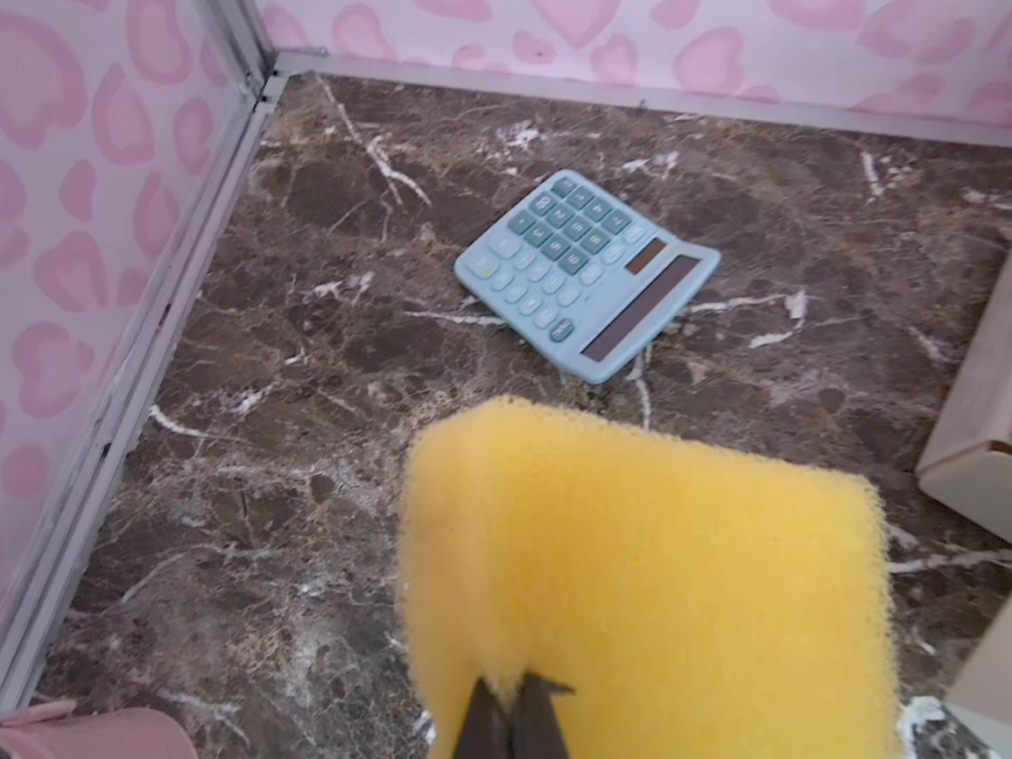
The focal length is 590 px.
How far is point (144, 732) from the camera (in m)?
0.298
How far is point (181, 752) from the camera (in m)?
0.310
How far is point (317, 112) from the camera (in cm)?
49.2
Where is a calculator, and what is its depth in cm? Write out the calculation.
Position in the image: (583, 273)
Endpoints: (522, 336), (635, 210)
Apparent size = √((635 - 522)² + (336 - 210)²) = 169 px
Physical size ≈ 12.0 cm
Distance from the camera = focal length · physical size / apparent size = 590 · 12.0 / 169 = 41.9 cm
